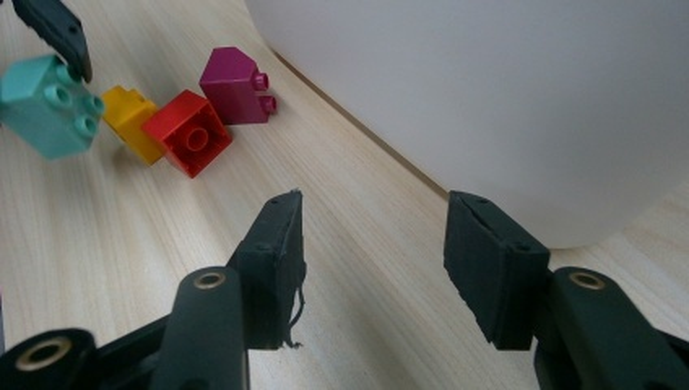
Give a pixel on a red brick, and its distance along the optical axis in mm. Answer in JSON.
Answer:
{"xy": [190, 132], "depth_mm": 179}

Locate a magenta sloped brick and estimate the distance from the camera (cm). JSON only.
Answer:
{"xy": [236, 85], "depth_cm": 18.6}

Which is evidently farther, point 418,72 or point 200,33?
point 200,33

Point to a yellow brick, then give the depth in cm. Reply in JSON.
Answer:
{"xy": [135, 122], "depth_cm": 18.2}

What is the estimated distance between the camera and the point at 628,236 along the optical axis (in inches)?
5.75

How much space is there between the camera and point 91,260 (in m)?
0.17

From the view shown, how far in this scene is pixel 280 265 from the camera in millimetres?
72

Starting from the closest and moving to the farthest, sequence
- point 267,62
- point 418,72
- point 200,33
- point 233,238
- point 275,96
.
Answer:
1. point 418,72
2. point 233,238
3. point 275,96
4. point 267,62
5. point 200,33

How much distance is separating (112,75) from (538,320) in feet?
0.99

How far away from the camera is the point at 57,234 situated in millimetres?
182

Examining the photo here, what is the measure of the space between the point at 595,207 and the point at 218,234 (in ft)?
0.50

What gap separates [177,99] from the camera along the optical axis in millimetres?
181

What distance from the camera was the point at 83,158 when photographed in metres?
0.21

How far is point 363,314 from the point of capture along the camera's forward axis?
0.14 m

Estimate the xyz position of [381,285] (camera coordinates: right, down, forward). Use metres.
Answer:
(0.015, 0.038, 0.147)

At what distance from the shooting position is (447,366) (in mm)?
128

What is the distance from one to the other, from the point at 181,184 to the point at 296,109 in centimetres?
7.8

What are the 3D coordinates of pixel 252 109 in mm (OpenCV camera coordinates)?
(-52, -48, 200)

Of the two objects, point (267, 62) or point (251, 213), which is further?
point (267, 62)

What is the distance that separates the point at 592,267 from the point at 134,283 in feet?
0.65
